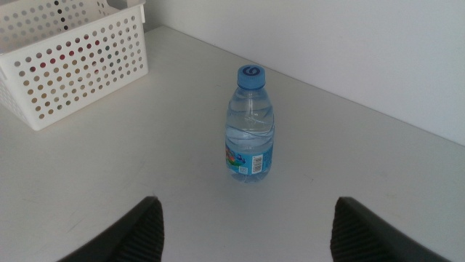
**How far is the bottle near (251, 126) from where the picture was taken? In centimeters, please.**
38.4 centimeters

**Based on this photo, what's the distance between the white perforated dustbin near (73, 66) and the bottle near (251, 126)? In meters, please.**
0.326 meters

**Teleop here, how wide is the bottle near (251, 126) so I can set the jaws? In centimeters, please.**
5.9 centimeters

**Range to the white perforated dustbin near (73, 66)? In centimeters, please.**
52.9 centimeters

